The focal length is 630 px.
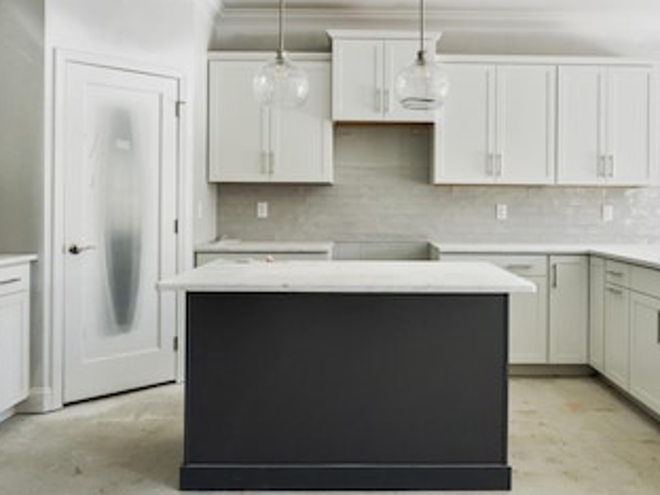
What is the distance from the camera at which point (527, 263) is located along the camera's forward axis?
14.3ft

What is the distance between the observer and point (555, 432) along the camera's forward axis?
334 cm

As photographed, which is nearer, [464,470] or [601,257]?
[464,470]

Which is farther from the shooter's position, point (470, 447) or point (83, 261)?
point (83, 261)

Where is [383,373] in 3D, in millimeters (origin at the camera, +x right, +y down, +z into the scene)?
(237, 529, 2694)

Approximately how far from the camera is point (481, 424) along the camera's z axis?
8.80 ft

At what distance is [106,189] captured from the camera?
13.0 feet

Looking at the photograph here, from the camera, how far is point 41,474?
2.97m

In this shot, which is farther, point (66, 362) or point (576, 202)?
point (576, 202)

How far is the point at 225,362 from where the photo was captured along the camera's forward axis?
272 centimetres

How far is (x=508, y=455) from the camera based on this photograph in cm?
298

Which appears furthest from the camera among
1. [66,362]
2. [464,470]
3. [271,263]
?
[66,362]

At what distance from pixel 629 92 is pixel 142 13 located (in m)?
3.52

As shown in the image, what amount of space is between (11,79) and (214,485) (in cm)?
255

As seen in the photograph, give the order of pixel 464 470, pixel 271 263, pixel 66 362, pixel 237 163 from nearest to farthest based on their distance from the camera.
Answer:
pixel 464 470, pixel 271 263, pixel 66 362, pixel 237 163

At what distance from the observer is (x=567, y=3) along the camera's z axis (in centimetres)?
458

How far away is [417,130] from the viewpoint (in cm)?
498

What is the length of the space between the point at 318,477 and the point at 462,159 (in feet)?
9.07

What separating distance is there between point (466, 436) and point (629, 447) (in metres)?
1.04

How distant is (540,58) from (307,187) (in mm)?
2054

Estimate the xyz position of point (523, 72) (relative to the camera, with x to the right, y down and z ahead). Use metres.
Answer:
(1.47, -1.33, 4.60)

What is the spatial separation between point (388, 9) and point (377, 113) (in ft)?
2.91

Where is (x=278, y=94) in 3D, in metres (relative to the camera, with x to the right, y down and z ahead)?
(-0.22, -0.67, 2.73)
